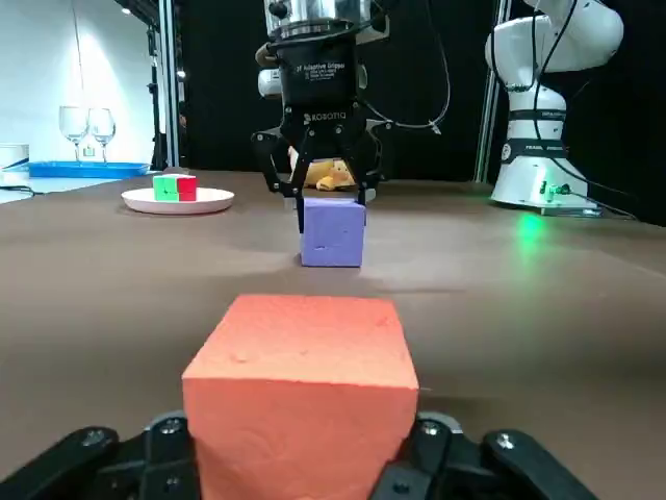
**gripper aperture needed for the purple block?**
Roughly 0.065 m

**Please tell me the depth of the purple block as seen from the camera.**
Roughly 0.394 m

